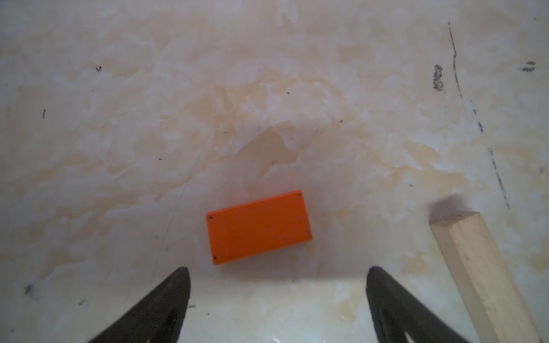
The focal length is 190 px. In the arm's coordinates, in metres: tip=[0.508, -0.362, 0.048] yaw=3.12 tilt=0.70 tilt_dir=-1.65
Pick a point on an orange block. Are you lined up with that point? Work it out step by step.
Orange block: at (258, 226)
Spot straight below the gripper: (275, 263)
Offset right in the image ≈ -0.010 m
Offset up in the image ≈ 0.023 m
Image right, in the arm's axes = (cos(yaw), sin(yaw)) = (cos(3.12), sin(3.12)) = (-1.000, 0.022)
Image up, in the arm's axes = (-sin(yaw), cos(yaw)) = (-0.022, -1.000)
Move = offset right × image right + offset up × image up = -0.010 × (-1.000, 0.022) + 0.023 × (-0.022, -1.000) = (0.009, -0.023) m
Target = tip + move = (0.508, -0.362) + (0.009, -0.023) = (0.517, -0.385) m
Length of the move = √(0.009² + (-0.023)²) = 0.025 m
Lined up (within 0.02 m)? 0.025 ≥ 0.02, so no
